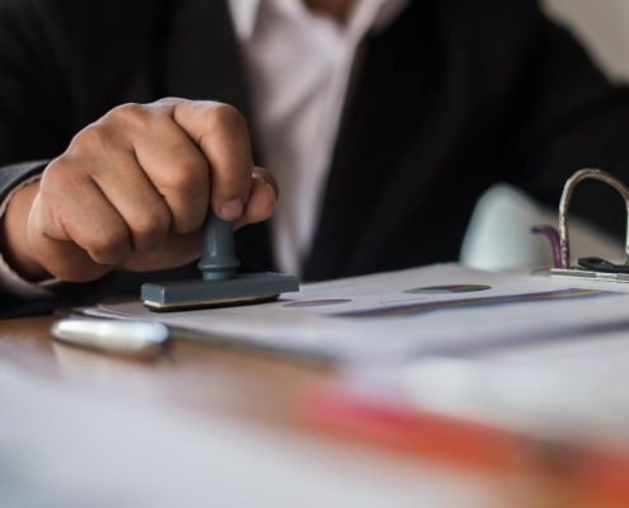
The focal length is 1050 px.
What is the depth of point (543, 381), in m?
0.313
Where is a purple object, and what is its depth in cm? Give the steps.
Position in the image: (553, 241)
Opposite edges: (543, 225), (561, 267)
Apparent span = √((561 - 543)² + (267 - 225)²) = 46 px
Real span ≈ 2.5 cm
Depth = focal length · real span / apparent span = 1050 · 2.5 / 46 = 57.1 cm
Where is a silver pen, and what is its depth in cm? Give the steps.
Position in the image: (112, 335)
Opposite edges: (51, 329), (167, 339)
Apparent span = √((167 - 51)² + (339 - 329)²) = 116 px
Real span ≈ 4.4 cm
Depth = focal length · real span / apparent span = 1050 · 4.4 / 116 = 39.8 cm
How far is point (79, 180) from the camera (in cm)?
46.0
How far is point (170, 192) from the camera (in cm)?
45.5
